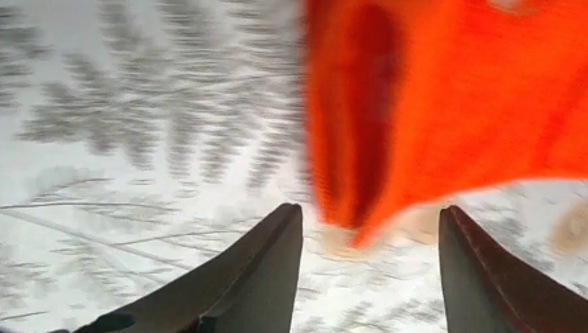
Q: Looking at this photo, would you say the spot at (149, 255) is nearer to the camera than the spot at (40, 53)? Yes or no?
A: No.
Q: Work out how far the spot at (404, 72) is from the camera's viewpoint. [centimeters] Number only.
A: 17.6
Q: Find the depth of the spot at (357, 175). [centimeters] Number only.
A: 21.4
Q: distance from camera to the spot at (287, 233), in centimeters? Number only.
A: 12.6
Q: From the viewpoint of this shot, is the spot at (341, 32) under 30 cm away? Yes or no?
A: Yes.
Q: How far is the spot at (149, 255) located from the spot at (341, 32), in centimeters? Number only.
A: 11.6
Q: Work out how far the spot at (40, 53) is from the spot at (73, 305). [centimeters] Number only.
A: 10.2
